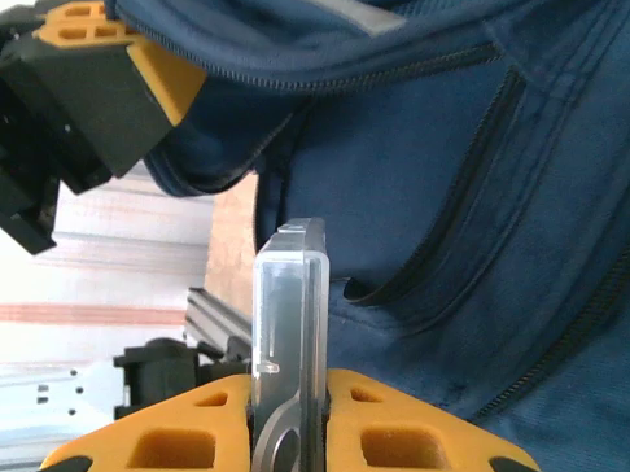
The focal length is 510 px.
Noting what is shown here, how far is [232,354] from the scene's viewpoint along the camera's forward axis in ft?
2.052

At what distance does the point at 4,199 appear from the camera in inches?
6.57

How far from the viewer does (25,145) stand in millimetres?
174

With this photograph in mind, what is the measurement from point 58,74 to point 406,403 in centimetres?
15.8

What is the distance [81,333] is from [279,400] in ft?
2.531

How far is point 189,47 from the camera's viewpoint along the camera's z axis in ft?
0.452

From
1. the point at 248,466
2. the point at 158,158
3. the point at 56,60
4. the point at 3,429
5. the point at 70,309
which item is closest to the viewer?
the point at 248,466

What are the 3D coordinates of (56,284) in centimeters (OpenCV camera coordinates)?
(-37.5, 7.1, 72.2)

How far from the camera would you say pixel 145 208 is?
76.7 centimetres

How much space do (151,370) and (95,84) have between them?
1.140 ft

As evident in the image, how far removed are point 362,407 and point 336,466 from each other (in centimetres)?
1.5

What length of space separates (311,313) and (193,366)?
44.1 cm

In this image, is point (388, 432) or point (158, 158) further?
point (158, 158)

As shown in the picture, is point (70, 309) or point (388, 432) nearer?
point (388, 432)

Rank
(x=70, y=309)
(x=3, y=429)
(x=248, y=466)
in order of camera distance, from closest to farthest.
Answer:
(x=248, y=466), (x=3, y=429), (x=70, y=309)

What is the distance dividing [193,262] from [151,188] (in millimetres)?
139

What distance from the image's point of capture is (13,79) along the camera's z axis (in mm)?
167

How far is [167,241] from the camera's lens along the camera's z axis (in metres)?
0.794

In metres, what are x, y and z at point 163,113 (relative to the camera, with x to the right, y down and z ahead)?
(-0.057, -0.046, 0.188)

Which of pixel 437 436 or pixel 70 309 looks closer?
pixel 437 436

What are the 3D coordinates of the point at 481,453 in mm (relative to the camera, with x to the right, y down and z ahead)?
(21, 27, 66)

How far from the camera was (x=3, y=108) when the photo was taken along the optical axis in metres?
0.166

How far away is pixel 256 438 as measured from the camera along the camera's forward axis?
0.245 feet
